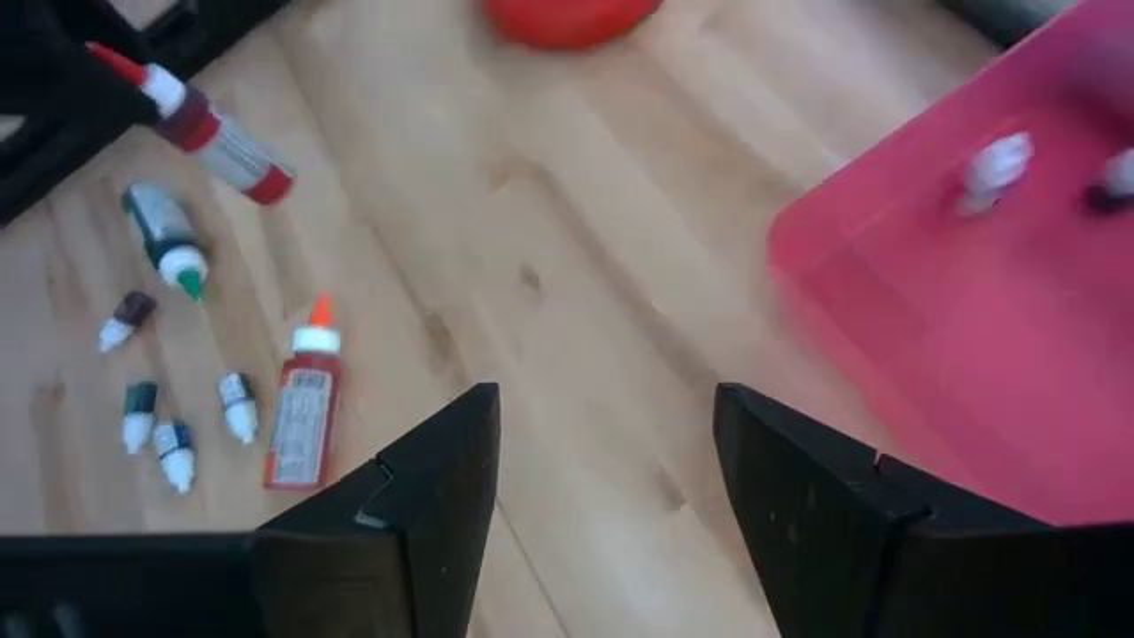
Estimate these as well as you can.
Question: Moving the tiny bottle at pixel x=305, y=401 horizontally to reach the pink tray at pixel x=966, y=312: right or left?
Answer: right

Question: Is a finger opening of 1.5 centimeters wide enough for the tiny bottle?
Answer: no

